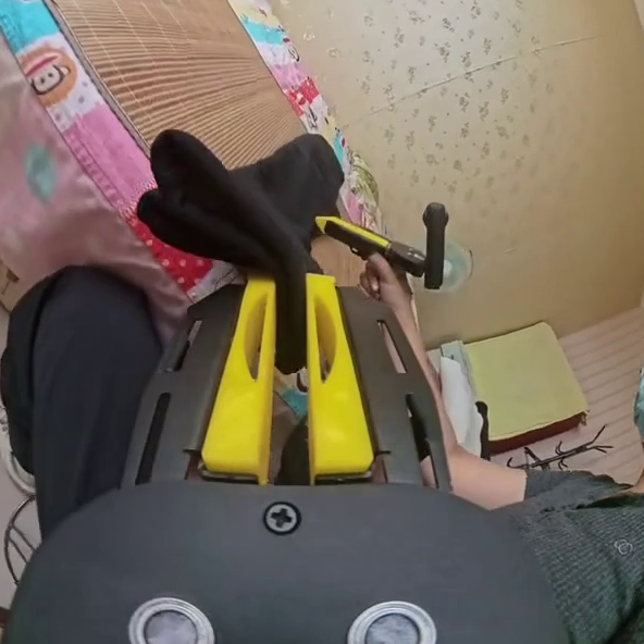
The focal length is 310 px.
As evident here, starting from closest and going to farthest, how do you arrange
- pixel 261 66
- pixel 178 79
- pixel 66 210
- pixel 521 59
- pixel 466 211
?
1. pixel 66 210
2. pixel 178 79
3. pixel 261 66
4. pixel 521 59
5. pixel 466 211

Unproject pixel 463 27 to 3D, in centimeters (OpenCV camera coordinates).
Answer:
(85.8, -159.2, 110.3)

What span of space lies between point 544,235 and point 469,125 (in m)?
1.057

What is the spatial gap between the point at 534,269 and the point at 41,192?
282.9cm

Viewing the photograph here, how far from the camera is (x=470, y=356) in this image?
2625 mm

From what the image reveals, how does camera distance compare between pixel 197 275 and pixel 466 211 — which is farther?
pixel 466 211

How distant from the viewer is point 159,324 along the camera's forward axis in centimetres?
37.8

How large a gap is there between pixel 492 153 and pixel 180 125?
1979 millimetres

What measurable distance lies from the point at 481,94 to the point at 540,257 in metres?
1.345

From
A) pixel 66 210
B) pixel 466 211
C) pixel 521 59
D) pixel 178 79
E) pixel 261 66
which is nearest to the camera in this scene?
pixel 66 210

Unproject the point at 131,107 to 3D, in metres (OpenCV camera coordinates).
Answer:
(-0.233, -0.258, 0.269)

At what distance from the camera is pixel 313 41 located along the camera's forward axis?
1.259m

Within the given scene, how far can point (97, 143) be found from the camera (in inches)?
9.23

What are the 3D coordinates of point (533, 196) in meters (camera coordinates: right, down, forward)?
(1.516, -0.821, 1.760)

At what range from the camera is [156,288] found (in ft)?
1.138

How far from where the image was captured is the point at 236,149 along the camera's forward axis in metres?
0.497

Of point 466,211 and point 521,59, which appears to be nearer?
point 521,59

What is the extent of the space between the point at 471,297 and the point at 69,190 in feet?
8.686

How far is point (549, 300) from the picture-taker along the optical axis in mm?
2352

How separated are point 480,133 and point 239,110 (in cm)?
168.8

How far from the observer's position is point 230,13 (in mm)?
627

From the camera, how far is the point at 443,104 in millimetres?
1456

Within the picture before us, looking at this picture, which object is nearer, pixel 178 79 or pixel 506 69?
pixel 178 79
